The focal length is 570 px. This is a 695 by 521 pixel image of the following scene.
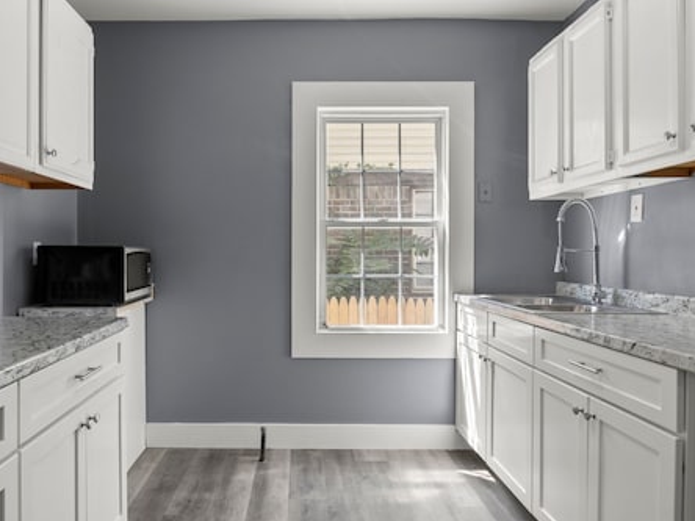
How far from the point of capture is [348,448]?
3.42m

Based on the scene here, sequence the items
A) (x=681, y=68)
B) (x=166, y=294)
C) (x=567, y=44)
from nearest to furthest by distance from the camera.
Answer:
(x=681, y=68) < (x=567, y=44) < (x=166, y=294)

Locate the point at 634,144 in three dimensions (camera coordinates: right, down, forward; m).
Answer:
(1.08, -0.44, 2.25)

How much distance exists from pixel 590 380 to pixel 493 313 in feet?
3.02

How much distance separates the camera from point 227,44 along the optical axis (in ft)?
11.1

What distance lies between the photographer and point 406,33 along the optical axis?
3467 millimetres

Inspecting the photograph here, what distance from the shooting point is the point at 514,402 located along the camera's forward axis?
2623 millimetres

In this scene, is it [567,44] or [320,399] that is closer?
[567,44]

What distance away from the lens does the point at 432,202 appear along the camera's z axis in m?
3.58

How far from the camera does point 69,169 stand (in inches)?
91.6

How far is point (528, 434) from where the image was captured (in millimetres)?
2460

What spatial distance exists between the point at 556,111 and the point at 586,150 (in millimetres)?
356

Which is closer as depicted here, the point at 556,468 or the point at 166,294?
the point at 556,468

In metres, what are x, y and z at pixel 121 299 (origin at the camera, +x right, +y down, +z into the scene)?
(-1.10, 0.19, 2.70)

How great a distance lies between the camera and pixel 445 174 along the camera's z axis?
352cm

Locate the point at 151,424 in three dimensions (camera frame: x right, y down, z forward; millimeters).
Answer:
(-1183, 989, 3352)

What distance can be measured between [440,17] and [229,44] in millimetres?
1278

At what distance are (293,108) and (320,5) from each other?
59cm

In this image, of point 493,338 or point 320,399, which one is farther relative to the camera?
point 320,399

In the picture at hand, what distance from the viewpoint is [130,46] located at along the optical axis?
11.0 ft

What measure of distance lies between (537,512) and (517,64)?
2.50 m

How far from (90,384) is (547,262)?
2742 mm

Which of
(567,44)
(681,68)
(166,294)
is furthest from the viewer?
(166,294)
